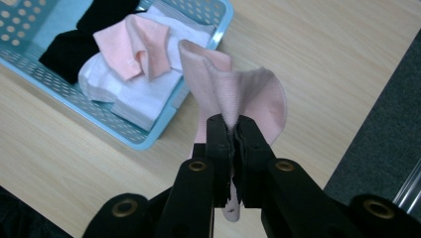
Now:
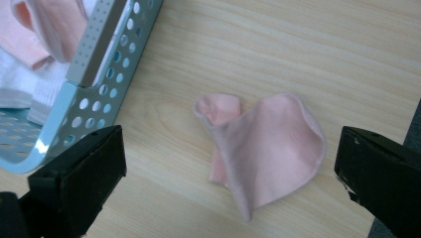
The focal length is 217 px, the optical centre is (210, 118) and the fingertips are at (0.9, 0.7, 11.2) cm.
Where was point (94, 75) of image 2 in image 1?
[183, 103]
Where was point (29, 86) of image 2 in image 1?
[114, 89]
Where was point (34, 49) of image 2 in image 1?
[129, 69]
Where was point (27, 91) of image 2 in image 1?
[112, 92]
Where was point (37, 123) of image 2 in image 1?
[118, 115]
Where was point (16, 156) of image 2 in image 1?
[131, 139]
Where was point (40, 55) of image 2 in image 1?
[133, 73]
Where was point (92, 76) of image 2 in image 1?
[182, 104]
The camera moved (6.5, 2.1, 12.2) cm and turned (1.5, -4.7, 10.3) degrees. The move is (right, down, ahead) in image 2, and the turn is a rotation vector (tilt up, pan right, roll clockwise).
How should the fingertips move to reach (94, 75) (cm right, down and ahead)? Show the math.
Same point in image 1: (183, 103)
Lens distortion: small
Corrected for the turn = (183, 103) rotated by (-1.5, 4.7, -10.3) degrees = (199, 112)
Parallax in x = 199 - 94 = 105 px
Pixels from centre = 199 - 210 = -11 px
Depth = (focal length * move right - pixels from centre * move ahead) / parallax = (217 * 6.5 - (-11) * 12.2) / 105 = (1410.5 - (-134.2)) / 105 = 1544.7 / 105 = 14.7 cm
Right of the camera = (x - centre x) * depth / focal length = (94 - 210) * 14.7 / 217 = -7.9 cm
Down from the camera = (y - centre y) * depth / focal length = (75 - 118) * 14.7 / 217 = -2.9 cm
Offset = (right, down, depth) - fingertips = (-7.9, -2.9, 14.7) - (0.9, 0.7, 11.2) = (-8.8, -3.6, 3.5) cm
Would closing now pinch that exact spot? no
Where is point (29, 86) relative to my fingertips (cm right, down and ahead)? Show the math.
Same point in image 1: (114, 89)
Lens distortion: small
Corrected for the turn = (114, 89) rotated by (-1.5, 4.7, -10.3) degrees = (132, 111)
Parallax in x = 132 - 29 = 103 px
Pixels from centre = 132 - 210 = -78 px
Depth = (focal length * move right - pixels from centre * move ahead) / parallax = (217 * 6.5 - (-78) * 12.2) / 103 = (1410.5 - (-951.6)) / 103 = 2362.1 / 103 = 22.9 cm
Right of the camera ≈ -19.3 cm
Down from the camera ≈ -3.4 cm
Offset = (right, down, depth) - fingertips = (-19.3, -3.4, 22.9) - (0.9, 0.7, 11.2) = (-20.2, -4.1, 11.7) cm
Would closing now pinch that exact spot? no
